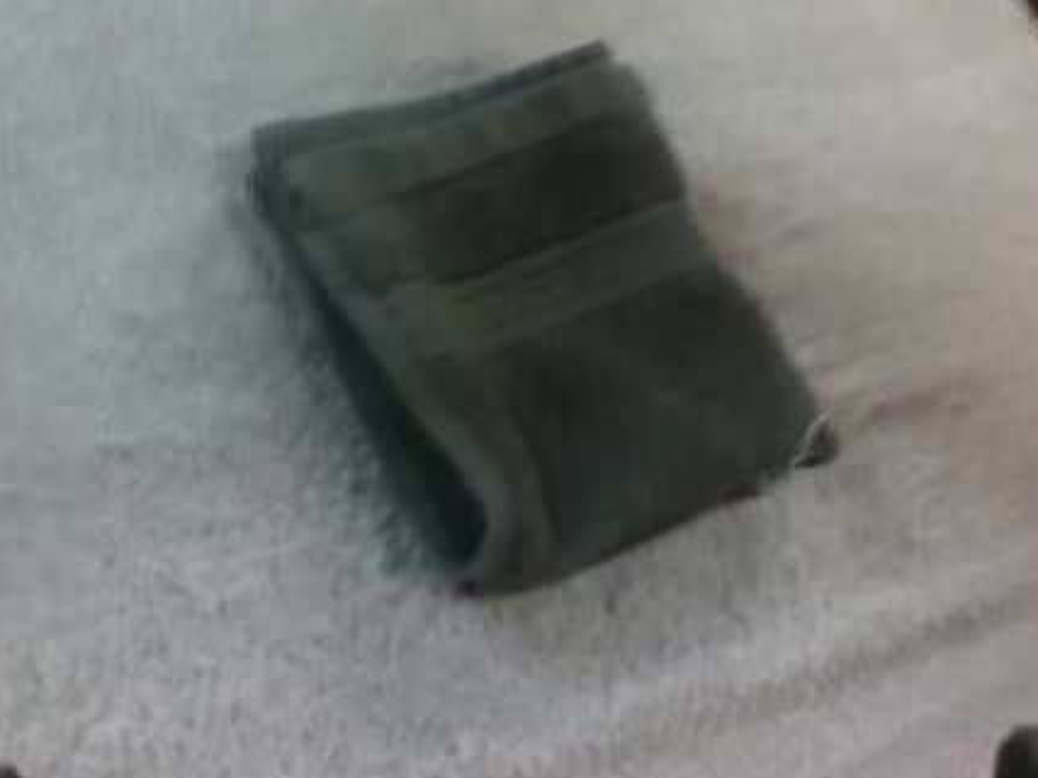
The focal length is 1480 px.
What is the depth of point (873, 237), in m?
0.453
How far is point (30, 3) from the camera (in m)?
0.346
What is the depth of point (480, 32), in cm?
41.1
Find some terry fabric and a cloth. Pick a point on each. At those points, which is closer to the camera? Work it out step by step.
Terry fabric: pixel (3, 465), depth ≈ 29.5 cm
Cloth: pixel (570, 385), depth ≈ 36.1 cm
Depths: 29.5 < 36.1
Closer to the camera: terry fabric
